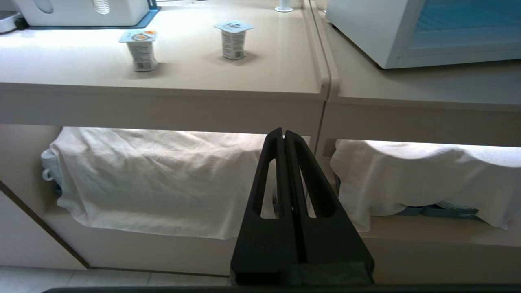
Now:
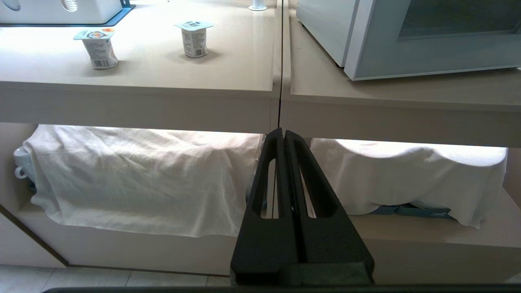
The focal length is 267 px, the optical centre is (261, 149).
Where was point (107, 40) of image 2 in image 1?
[151, 42]
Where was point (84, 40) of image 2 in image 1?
[128, 42]
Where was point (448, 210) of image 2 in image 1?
[476, 210]
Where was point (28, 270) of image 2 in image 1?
[48, 272]
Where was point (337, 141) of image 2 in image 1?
[366, 142]
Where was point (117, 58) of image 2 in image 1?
[156, 60]
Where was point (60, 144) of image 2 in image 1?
[86, 146]
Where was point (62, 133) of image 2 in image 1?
[88, 135]
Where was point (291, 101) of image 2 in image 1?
[334, 103]
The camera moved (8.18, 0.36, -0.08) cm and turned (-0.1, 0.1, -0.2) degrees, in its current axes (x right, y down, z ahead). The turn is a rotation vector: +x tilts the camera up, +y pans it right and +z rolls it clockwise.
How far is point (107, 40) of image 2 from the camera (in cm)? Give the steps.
Match in image 1: (151, 42)
Lens distortion: small
Without the rotation = (151, 42) rotated by (0.1, -0.1, 0.2) degrees = (151, 41)
Disparity in x = 151 - 107 = 44 px
Pixels from centre = 151 - 261 = -110 px
Depth = (focal length * move right - pixels from centre * move ahead) / disparity = (267 * 8.18 - (-110) * (-0.08)) / 44 = (2184.06 - 8.8) / 44 = 2175.26 / 44 = 49.4 cm
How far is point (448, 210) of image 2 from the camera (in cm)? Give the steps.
Match in image 1: (476, 210)
Lens distortion: small
Without the rotation = (476, 210) rotated by (0.1, -0.1, 0.2) degrees = (475, 210)
Disparity in x = 475 - 448 = 27 px
Pixels from centre = 475 - 261 = 214 px
Depth = (focal length * move right - pixels from centre * move ahead) / disparity = (267 * 8.18 - 214 * (-0.08)) / 27 = (2184.06 - (-17.12)) / 27 = 2201.18 / 27 = 81.5 cm
